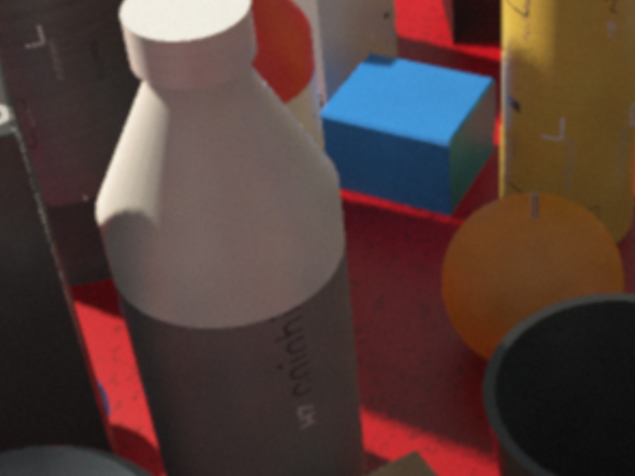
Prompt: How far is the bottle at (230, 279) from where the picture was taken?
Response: about 313 mm

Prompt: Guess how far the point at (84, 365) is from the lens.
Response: about 327 mm

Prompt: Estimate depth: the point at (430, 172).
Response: about 509 mm

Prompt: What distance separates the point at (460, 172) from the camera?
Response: about 516 mm

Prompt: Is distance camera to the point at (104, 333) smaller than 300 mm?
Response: no

